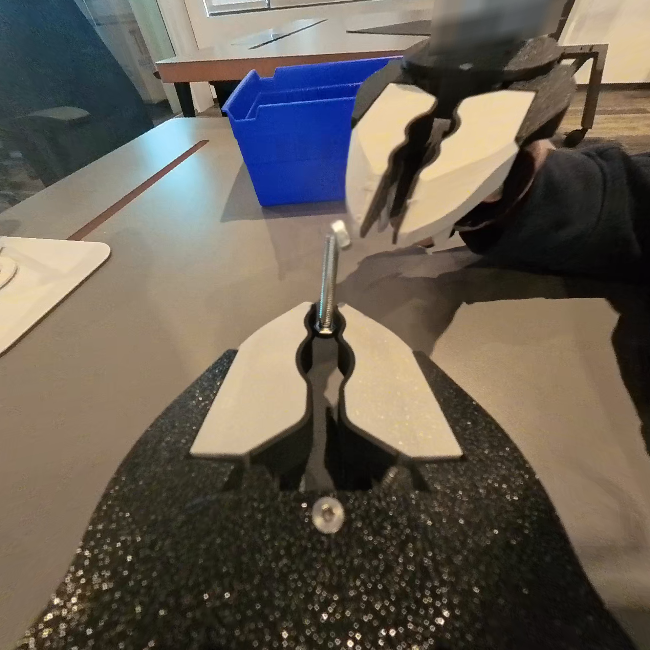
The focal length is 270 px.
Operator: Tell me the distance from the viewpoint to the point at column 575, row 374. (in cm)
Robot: 17.7 cm.
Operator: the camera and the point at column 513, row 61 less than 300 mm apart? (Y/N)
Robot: Y.
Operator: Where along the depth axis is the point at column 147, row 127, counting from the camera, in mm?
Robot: 1027 mm.
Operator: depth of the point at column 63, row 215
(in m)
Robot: It's 0.366 m away.
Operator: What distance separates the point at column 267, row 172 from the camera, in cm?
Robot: Depth: 31.0 cm.
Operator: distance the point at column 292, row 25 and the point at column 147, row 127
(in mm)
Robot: My estimate is 663 mm.
